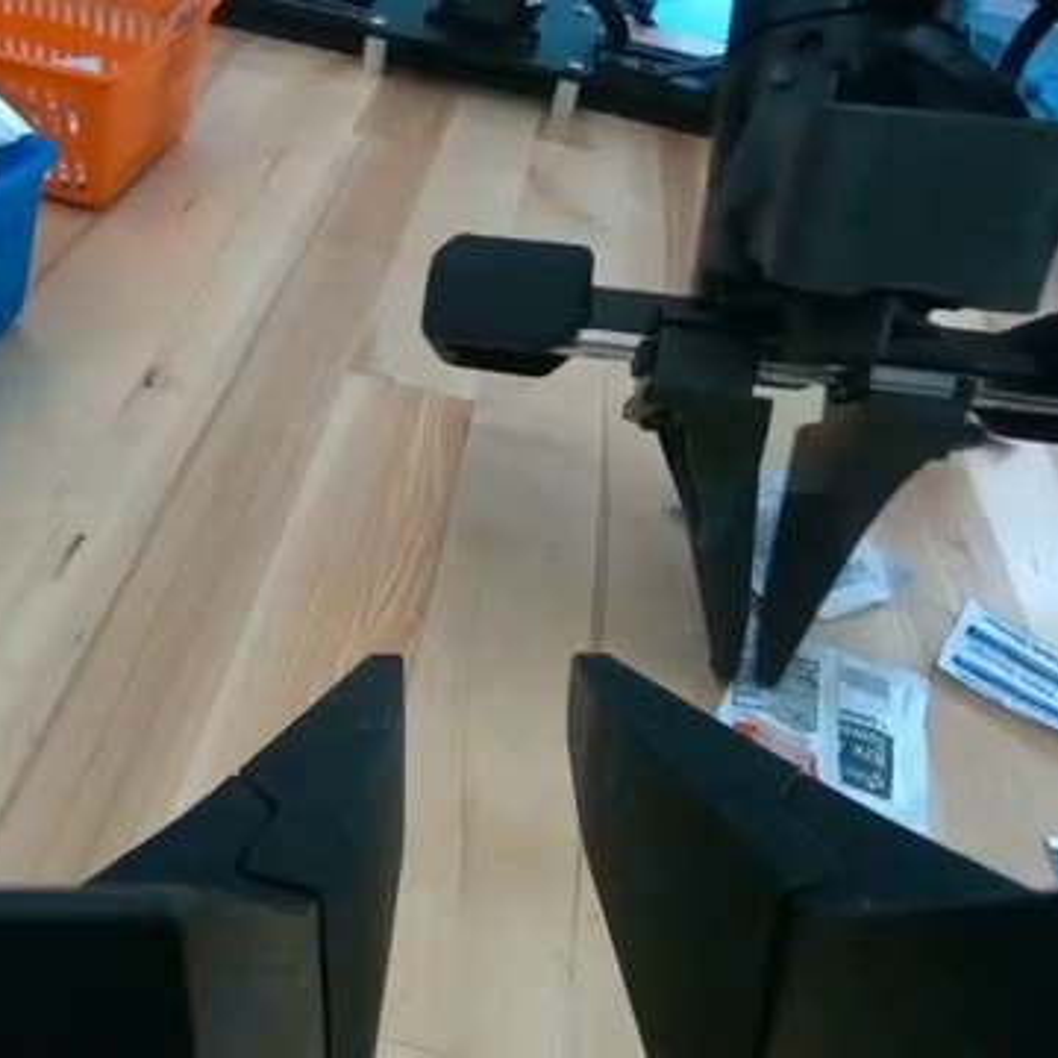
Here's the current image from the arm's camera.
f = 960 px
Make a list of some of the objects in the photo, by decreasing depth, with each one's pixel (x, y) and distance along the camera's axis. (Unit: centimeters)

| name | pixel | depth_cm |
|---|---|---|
| white packet | [868, 577] | 29.6 |
| white packet | [853, 724] | 25.5 |

